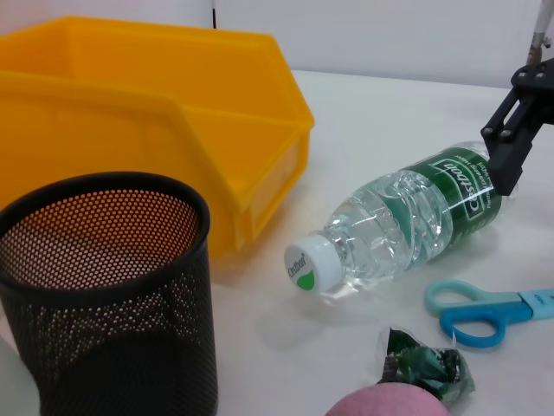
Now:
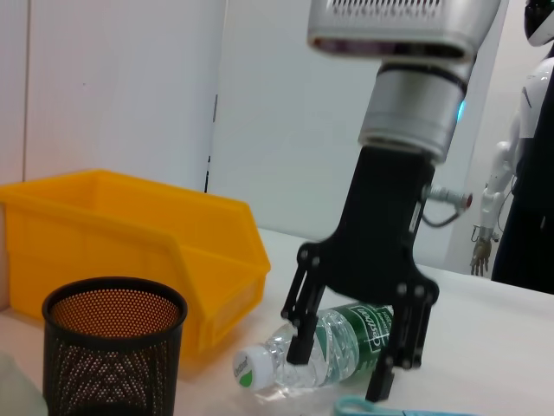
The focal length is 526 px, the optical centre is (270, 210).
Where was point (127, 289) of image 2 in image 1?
[118, 190]
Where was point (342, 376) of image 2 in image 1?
[430, 255]
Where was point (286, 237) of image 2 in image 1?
[324, 76]
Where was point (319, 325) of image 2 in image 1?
[393, 195]
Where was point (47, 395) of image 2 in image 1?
[26, 363]
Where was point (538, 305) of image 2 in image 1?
out of view
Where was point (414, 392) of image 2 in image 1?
[523, 260]
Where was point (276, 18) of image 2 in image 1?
out of view
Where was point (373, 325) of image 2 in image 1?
[468, 184]
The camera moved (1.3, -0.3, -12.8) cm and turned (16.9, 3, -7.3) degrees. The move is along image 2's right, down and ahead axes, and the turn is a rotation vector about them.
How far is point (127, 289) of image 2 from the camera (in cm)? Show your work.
Same point in image 1: (118, 190)
Lens distortion: small
With the camera's turn undone = (118, 190) rotated by (-16.9, -3, 7.3) degrees = (77, 327)
Shift in x = 77 - 127 = -50 px
Pixels from centre = 77 - 270 = -193 px
Depth = (focal length × move right - pixels from centre × move ahead) / shift = (526 × 1.3 - (-193) × (-12.8)) / (-50) = (683.8 - 2470.4) / (-50) = -1786.6 / (-50) = 35.7 cm
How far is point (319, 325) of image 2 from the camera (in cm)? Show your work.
Same point in image 1: (393, 195)
Lens distortion: small
With the camera's turn undone = (393, 195) rotated by (-16.9, -3, 7.3) degrees = (359, 367)
Shift in y = 367 - 325 = 42 px
Pixels from centre = 367 - 210 = 157 px
Depth = (focal length × move down - pixels from centre × move ahead) / shift = (526 × (-0.3) - 157 × (-12.8)) / 42 = (-157.8 - (-2009.6)) / 42 = 1851.8 / 42 = 44.1 cm
